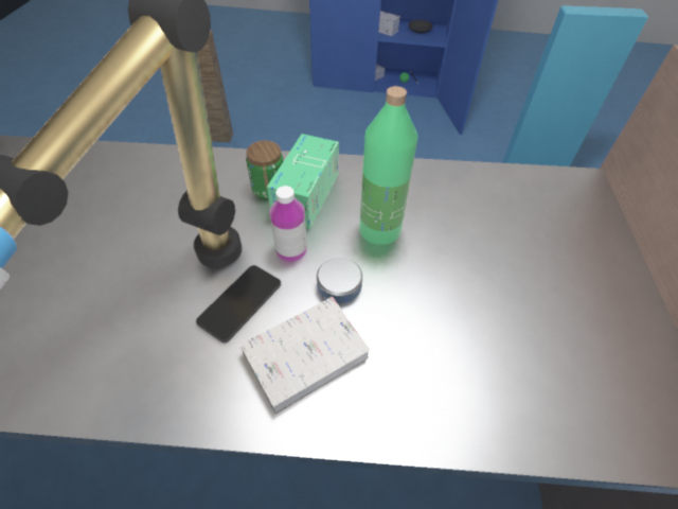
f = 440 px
- How far is it from the jar at (263, 164) over to the bottle at (288, 226)?
[A] 8.8 centimeters [B] 18.6 centimeters
- B
- How far is the spot at pixel (376, 126) to the can at (339, 280)?
[A] 27.2 centimeters [B] 12.7 centimeters
- A
- the bottle at (288, 226) further than 43 centimeters from cam
[A] No [B] Yes
- B
- The spot at pixel (307, 214) vs the spot at pixel (376, 126): is the first one farther from the camera?
[A] Yes [B] No
- A
